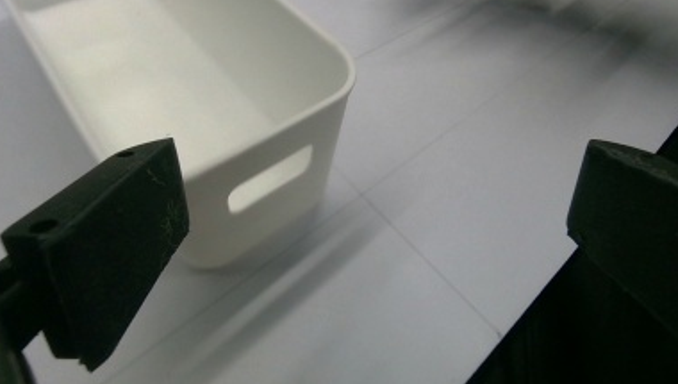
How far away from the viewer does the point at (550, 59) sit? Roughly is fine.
32 centimetres

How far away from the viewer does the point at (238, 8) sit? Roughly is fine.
20 centimetres

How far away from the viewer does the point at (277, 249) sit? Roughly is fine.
21 centimetres

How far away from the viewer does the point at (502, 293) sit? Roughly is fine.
21 centimetres

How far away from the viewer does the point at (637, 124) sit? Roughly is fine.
29 centimetres

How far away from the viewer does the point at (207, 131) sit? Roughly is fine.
25 centimetres

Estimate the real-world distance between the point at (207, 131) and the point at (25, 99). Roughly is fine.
12 centimetres

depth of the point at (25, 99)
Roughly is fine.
25 centimetres

